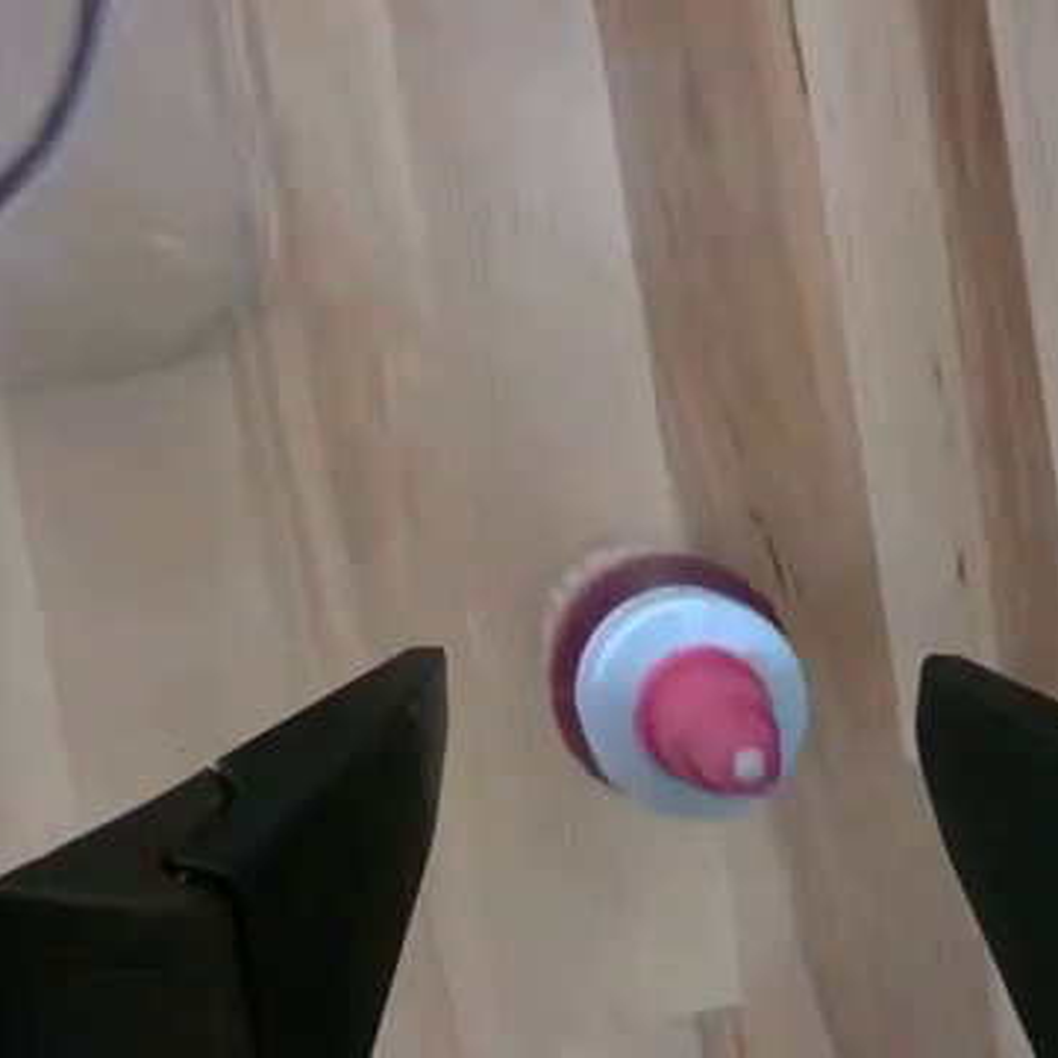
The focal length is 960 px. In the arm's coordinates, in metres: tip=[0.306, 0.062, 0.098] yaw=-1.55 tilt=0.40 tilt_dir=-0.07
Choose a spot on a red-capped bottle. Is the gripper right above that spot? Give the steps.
Red-capped bottle: at (671, 683)
Going straight down, the gripper lands at: (703, 702)
Error right in the image ≈ -0.004 m
Error up in the image ≈ 0.002 m
Image right, in the arm's axes = (cos(yaw), sin(yaw)) = (cos(-1.55), sin(-1.55)) = (0.021, -1.000)
Image up, in the arm's axes = (-sin(yaw), cos(yaw)) = (1.000, 0.021)
Move = error right * image right + error up * image up = -0.004 * (0.021, -1.000) + 0.002 * (1.000, 0.021) = (0.002, 0.004) m
New position = tip + move = (0.306, 0.062) + (0.002, 0.004) = (0.308, 0.066) m
Length of the move = sqrt(0.002^2 + 0.004^2) = 0.004 m
Lined up (within 0.02 m)? 0.004 < 0.02, so yes
